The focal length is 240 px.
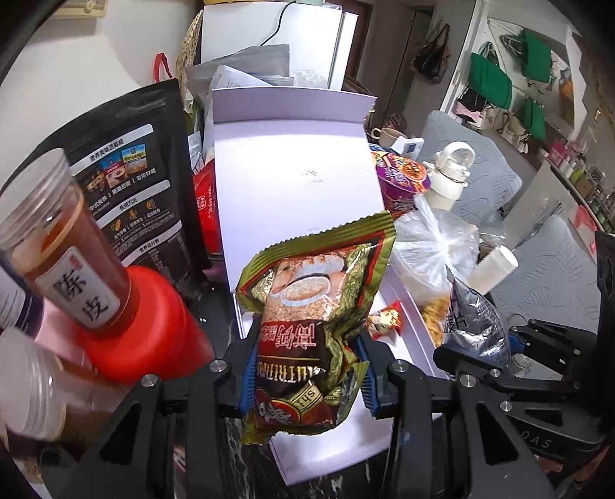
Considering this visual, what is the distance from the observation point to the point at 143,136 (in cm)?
14.0

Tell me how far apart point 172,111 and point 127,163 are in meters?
0.06

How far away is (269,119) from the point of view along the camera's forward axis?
278 mm

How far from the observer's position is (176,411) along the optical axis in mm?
62

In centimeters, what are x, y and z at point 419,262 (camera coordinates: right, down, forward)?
(15.1, 0.3, 28.9)

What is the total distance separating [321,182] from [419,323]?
0.746 feet

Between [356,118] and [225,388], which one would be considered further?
[356,118]

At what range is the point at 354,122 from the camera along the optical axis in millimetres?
315

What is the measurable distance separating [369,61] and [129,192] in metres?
3.66

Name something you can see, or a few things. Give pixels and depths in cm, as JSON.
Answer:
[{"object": "open white box", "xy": [291, 172], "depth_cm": 28.4}, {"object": "black pouch", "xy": [134, 184], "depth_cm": 15.5}, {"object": "red can", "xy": [153, 329], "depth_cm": 13.6}, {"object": "silver bag", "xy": [477, 322], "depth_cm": 11.4}]

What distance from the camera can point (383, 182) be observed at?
38.7 cm

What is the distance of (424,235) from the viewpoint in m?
0.31

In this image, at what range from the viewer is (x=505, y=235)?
1.25 m

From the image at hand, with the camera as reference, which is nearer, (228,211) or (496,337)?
(496,337)

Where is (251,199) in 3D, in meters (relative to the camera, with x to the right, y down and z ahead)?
(-0.065, -0.072, 0.269)

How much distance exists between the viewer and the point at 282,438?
215mm

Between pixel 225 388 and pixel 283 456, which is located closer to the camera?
pixel 225 388

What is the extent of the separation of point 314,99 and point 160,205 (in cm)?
23.3
